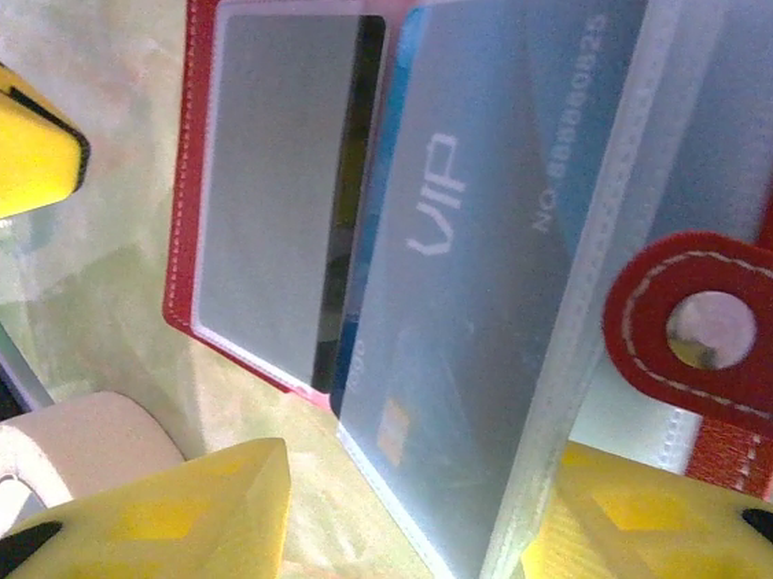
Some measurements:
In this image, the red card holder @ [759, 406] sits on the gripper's right.
